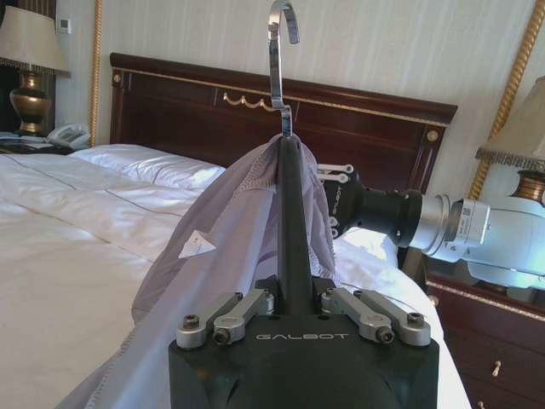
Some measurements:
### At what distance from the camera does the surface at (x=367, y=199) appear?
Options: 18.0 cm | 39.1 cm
39.1 cm

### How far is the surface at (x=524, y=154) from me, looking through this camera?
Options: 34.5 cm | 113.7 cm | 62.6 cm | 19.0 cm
113.7 cm

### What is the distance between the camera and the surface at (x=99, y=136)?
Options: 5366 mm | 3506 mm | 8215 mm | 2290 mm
2290 mm

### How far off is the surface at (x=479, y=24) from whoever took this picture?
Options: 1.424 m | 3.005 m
1.424 m

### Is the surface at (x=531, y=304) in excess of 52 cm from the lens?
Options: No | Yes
Yes

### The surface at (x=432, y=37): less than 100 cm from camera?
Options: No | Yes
No

